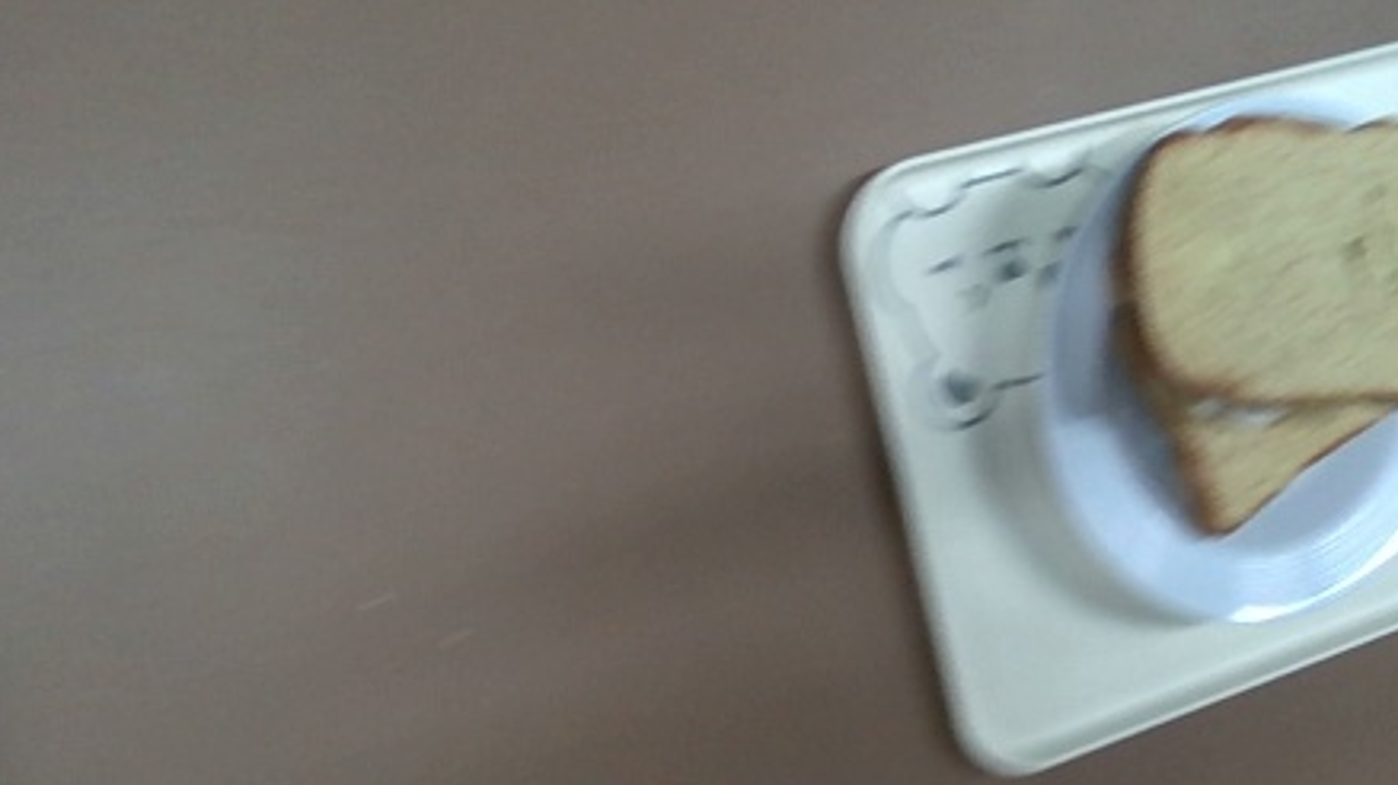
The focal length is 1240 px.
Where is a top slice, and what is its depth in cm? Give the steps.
Position in the image: (1284, 237)
Opposite edges: (1289, 118), (1295, 402)
Apparent size = sqrt((1295 - 1289)^2 + (402 - 118)^2) = 284 px
Real size: about 10.8 cm
Depth = focal length * real size / apparent size = 1240 * 10.8 / 284 = 47.2 cm
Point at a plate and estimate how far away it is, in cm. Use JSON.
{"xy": [1354, 508], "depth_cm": 58.9}
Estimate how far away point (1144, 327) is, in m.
0.448
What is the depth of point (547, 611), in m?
0.486
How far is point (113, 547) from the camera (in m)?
0.437
